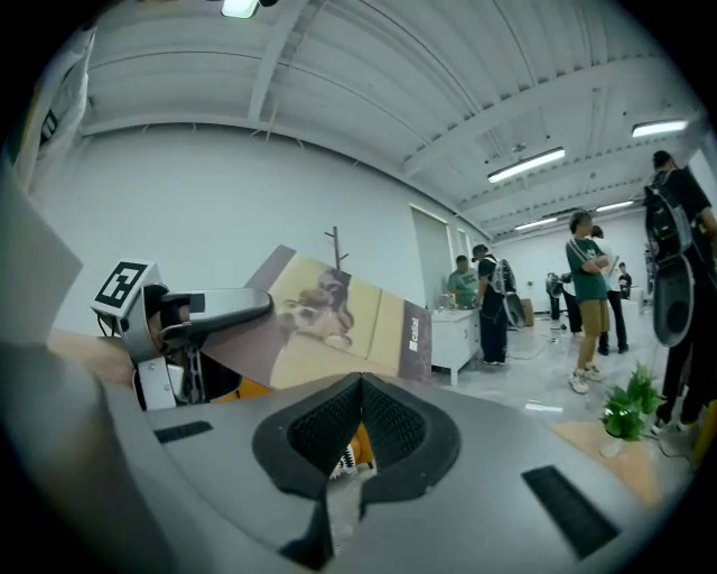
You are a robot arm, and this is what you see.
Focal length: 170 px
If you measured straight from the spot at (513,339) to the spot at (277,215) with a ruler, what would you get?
The distance separating the spot at (513,339) and the spot at (277,215) is roughly 4.34 m.

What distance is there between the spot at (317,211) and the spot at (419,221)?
The real-world distance between the spot at (317,211) and the spot at (419,221) is approximately 1.90 m.

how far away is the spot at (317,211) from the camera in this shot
Relative to the camera, the spot at (317,211) sits at a depth of 1.54 m.

